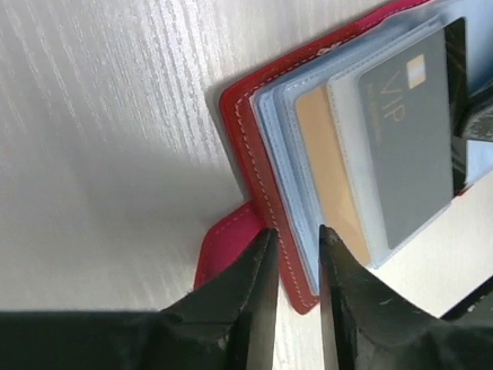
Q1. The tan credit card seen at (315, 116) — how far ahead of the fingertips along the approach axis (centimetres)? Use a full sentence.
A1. Along the gripper's pointing direction, the tan credit card seen at (315, 116) lies ahead of the fingertips by 2.7 cm.

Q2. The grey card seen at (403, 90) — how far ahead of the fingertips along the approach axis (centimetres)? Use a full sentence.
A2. Along the gripper's pointing direction, the grey card seen at (403, 90) lies ahead of the fingertips by 4.8 cm.

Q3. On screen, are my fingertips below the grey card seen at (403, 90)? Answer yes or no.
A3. Yes.

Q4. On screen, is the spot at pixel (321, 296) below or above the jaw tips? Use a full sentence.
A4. In the image, the spot at pixel (321, 296) is below the jaw tips.

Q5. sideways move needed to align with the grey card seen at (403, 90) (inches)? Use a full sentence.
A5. Compared with the fingertips, the grey card seen at (403, 90) sits off to the side by 1.5 in to the right.

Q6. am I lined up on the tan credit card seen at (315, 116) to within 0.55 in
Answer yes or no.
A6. No

